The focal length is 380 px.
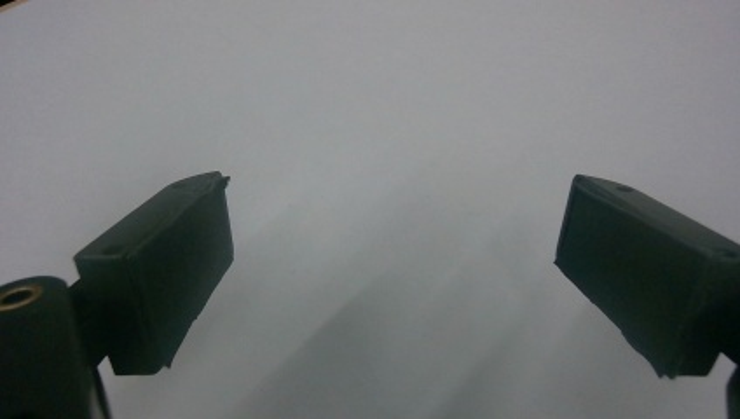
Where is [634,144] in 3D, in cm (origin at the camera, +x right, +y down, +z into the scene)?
(11.4, -2.8, 16.2)

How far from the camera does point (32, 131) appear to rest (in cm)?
20.6

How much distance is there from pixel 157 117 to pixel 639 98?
0.242 m

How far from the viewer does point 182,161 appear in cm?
18.4

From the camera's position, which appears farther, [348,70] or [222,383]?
[348,70]

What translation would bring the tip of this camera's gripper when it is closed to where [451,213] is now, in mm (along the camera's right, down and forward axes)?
(28, 6, 44)

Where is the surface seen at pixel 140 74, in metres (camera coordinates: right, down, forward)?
(-0.139, -0.082, 0.228)

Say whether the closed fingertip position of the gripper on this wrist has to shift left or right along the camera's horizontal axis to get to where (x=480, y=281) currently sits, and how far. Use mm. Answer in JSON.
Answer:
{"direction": "right", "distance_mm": 35}

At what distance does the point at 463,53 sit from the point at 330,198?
0.116 meters

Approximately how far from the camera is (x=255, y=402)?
0.404 ft

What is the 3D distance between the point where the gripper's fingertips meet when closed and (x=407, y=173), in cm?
6.0

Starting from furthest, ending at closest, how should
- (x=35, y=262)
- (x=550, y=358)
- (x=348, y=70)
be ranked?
(x=348, y=70), (x=35, y=262), (x=550, y=358)

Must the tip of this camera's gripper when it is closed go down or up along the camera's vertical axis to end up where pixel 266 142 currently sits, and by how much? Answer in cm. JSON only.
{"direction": "up", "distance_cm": 2.8}

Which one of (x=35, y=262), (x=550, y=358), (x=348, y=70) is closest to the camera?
(x=550, y=358)

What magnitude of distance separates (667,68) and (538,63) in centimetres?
6.0

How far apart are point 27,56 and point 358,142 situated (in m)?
0.247

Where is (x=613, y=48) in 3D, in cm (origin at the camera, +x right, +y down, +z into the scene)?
(13.0, -8.6, 20.1)

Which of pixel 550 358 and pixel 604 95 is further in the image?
pixel 604 95

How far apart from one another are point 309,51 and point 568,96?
143 mm

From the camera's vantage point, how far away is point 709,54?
0.618 feet

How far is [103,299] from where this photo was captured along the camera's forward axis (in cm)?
6.1

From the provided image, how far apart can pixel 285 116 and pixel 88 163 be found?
0.334 ft

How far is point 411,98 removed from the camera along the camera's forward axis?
19.1 cm

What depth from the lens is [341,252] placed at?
14.8 cm

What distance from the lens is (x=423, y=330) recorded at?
0.129 metres

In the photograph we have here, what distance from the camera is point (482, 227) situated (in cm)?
14.7
